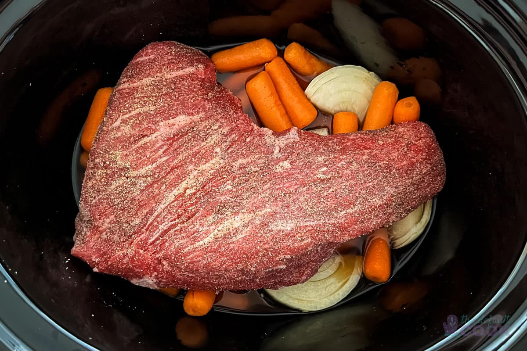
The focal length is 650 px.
How far does the camera sit from the sliced onion wedge at (323, 285) (centimetres)? A rough figure will do. Say it as you would aloud.
forty-eight centimetres
Give me the depth of the raw beef roast. Give it in centimetres. A rough figure will do. Say it as you would aloud.
forty-three centimetres
Tell me the distance from the viewpoint to the surface at (178, 274). Give it in centimetres. A rough figure will do. Say it as you would aloud.
forty-three centimetres
does the camera sit more than 70 centimetres from the surface at (3, 100)
Yes or no?
no
